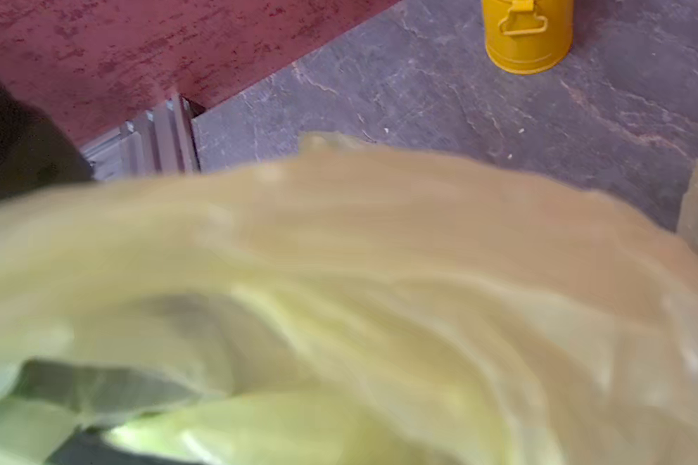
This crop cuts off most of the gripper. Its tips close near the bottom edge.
The yellow pencil cup at (530,13) is located 16 in from the end effector's fingertips.
